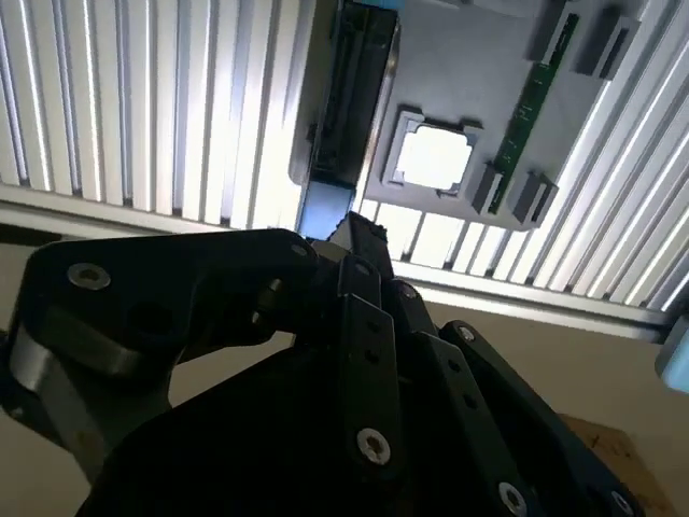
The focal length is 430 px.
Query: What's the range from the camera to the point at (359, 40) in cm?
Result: Close to 15.3 cm.
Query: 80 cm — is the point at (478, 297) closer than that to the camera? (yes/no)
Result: yes
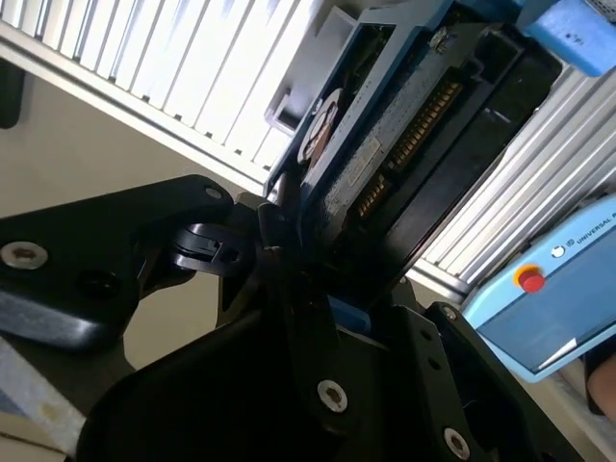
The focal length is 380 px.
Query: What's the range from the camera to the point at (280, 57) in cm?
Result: Close to 41.6 cm.
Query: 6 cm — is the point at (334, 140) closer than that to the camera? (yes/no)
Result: no
